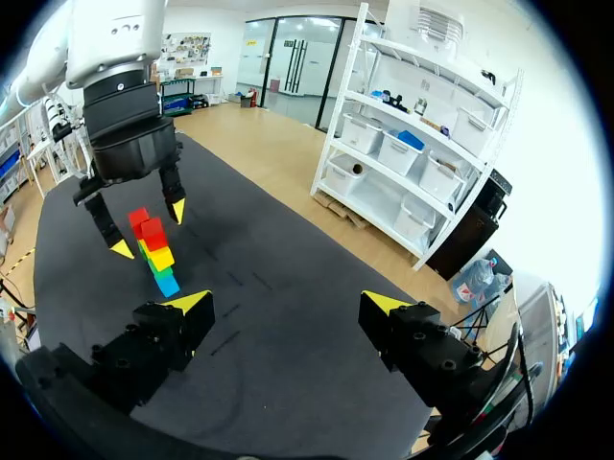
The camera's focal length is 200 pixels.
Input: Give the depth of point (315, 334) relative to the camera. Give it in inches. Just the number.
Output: 11.0
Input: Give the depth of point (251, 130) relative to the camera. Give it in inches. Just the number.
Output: 101.3
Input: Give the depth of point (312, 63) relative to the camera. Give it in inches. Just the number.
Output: 100.4
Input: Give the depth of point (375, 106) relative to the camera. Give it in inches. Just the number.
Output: 44.3
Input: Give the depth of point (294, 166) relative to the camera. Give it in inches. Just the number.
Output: 81.4
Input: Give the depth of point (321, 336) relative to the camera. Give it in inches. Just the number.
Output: 11.0
